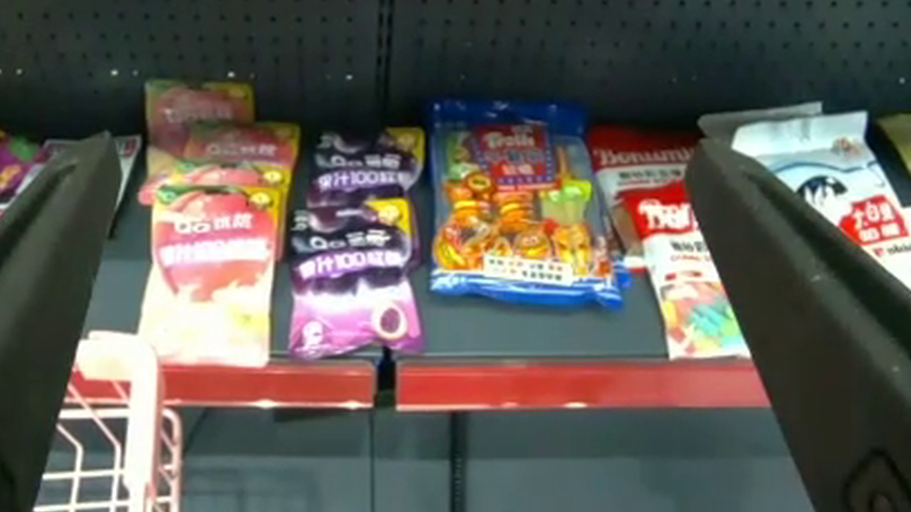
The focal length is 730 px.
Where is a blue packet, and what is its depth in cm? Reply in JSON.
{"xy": [520, 215], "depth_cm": 65.6}
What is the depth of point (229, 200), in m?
0.65
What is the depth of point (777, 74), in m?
0.75
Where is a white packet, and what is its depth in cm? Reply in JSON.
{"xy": [813, 150], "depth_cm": 69.6}
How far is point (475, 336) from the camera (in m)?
0.61
